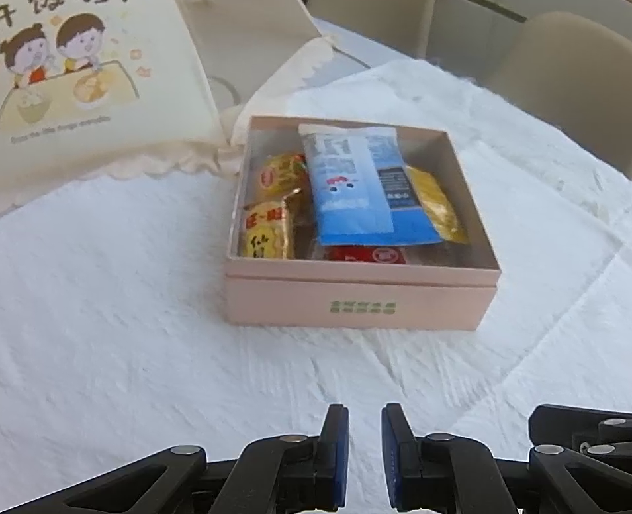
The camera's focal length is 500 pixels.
- depth from camera for point (419, 42)
Answer in centimetres. Round it.
- 141 cm
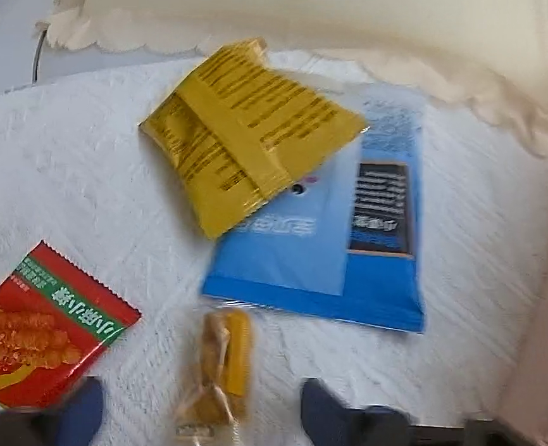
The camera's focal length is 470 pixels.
- depth from camera for point (219, 121)
Answer in centimetres. Round it.
- 22 cm
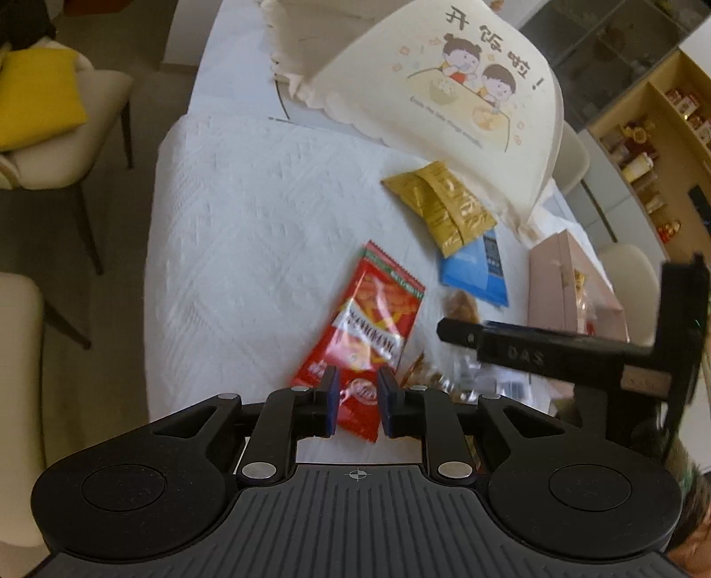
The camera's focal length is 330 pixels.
- depth from camera for point (251, 381)
Answer in centimetres. Round it.
- 18 cm
